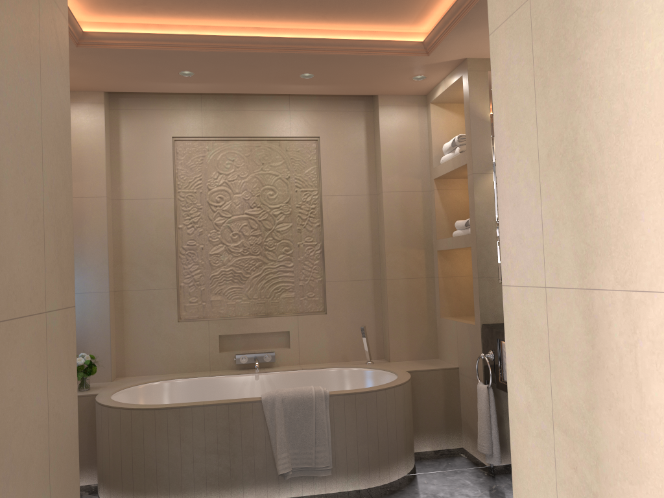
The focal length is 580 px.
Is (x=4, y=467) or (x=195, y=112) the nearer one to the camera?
(x=4, y=467)

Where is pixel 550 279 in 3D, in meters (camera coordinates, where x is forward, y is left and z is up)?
(1.22, -0.46, -0.07)

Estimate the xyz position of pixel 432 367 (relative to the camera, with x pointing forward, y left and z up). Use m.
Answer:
(3.86, -0.68, -0.80)

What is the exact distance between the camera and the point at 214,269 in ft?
13.6

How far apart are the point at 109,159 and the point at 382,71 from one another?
6.47 feet

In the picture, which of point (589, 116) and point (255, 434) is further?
point (255, 434)

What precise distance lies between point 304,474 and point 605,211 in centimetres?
251

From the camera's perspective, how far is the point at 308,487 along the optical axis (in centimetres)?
313

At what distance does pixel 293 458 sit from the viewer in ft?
10.1

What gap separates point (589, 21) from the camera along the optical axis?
3.47ft

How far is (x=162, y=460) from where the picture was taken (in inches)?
119

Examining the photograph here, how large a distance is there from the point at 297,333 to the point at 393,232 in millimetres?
1018

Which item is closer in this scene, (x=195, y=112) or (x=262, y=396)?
(x=262, y=396)

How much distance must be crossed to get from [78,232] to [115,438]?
1456 mm

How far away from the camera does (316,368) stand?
13.4 ft

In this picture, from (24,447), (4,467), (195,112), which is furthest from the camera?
(195,112)

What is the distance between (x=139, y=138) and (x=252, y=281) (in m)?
1.29

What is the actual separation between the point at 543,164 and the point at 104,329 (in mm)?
3353

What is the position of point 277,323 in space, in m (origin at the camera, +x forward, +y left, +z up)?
(4.19, 0.40, -0.54)

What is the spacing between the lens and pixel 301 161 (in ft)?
14.1

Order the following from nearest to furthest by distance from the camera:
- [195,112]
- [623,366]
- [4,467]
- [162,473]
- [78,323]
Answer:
[4,467] → [623,366] → [162,473] → [78,323] → [195,112]

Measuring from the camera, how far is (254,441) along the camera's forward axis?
309 cm

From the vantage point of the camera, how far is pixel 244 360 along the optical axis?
4.05 meters
